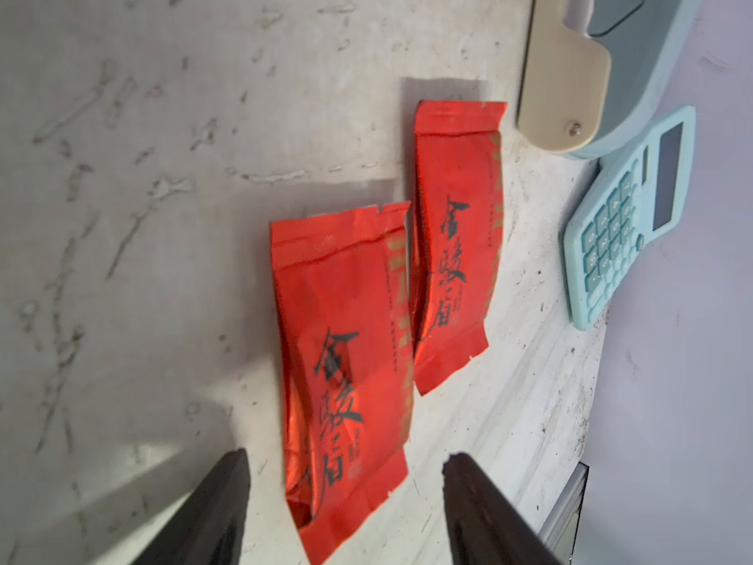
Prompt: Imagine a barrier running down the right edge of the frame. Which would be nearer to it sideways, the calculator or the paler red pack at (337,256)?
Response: The calculator

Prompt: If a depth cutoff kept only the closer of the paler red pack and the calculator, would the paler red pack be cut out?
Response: No

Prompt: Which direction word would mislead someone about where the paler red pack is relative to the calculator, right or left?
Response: Right

